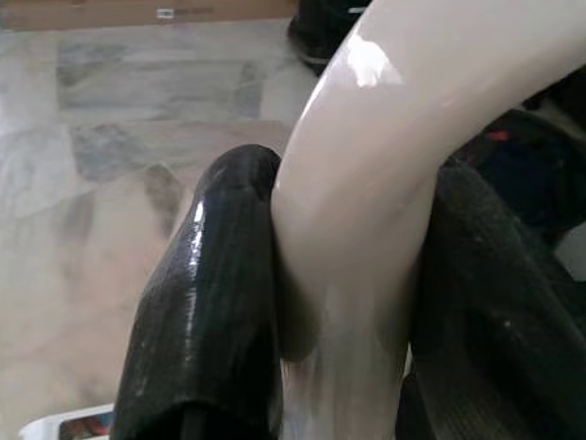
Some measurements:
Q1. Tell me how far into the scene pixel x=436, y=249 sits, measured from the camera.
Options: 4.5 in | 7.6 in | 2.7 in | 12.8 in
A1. 2.7 in

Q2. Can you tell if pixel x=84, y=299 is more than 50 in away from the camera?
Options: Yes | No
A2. No

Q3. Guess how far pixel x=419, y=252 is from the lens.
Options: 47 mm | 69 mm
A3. 69 mm

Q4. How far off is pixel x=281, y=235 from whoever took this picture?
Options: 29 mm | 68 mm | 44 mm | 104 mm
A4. 68 mm

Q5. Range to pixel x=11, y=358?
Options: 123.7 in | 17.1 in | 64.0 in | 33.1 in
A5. 33.1 in

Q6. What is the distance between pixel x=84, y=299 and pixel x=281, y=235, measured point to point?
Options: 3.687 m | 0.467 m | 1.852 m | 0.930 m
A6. 0.930 m

